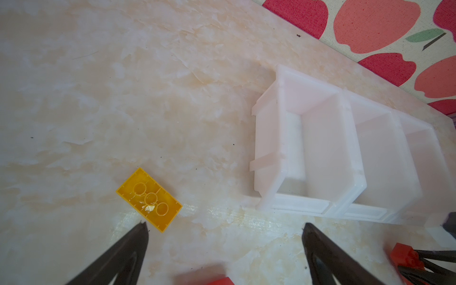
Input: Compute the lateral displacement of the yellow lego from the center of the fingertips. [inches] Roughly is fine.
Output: left by 4 inches
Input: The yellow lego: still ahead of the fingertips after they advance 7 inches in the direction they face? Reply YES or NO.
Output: NO
